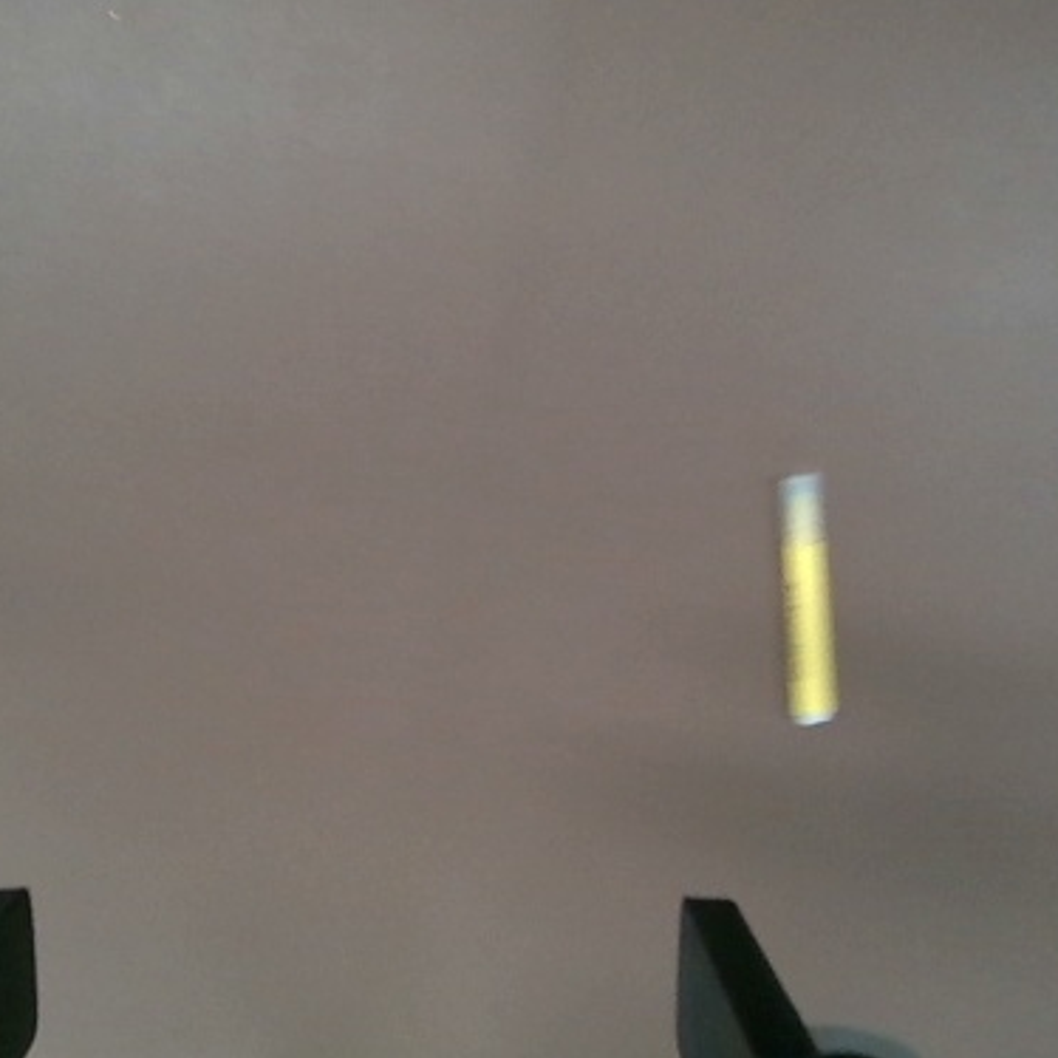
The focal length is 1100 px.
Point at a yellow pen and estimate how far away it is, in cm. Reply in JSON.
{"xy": [813, 700], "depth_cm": 57.8}
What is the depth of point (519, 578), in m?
0.584
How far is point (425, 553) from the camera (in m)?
0.585
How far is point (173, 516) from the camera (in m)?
0.592
